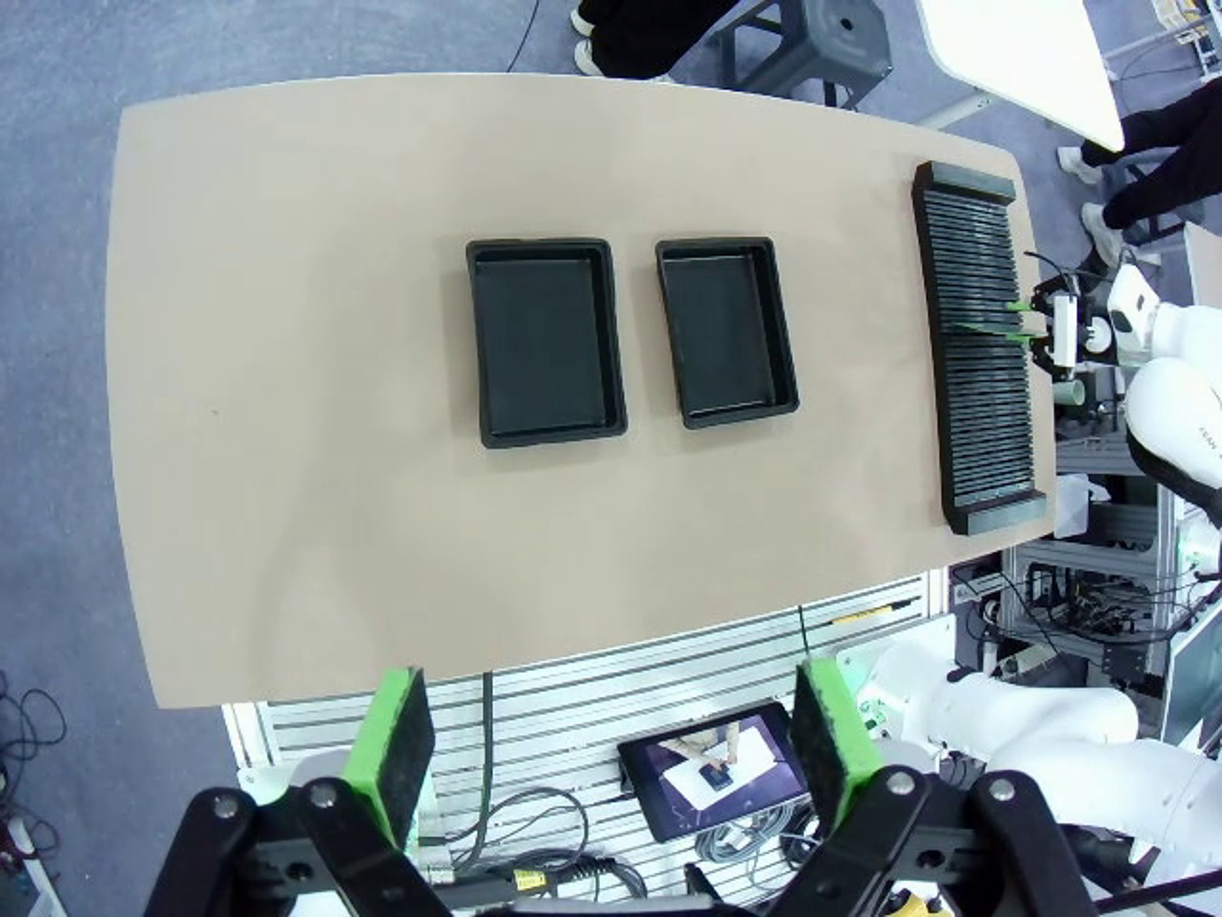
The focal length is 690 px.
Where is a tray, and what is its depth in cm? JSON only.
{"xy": [545, 291], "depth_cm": 64.6}
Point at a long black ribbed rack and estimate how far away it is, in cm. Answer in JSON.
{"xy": [990, 491], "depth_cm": 82.8}
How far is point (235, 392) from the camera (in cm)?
55.7
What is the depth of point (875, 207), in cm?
77.5
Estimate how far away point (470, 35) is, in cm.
141.8
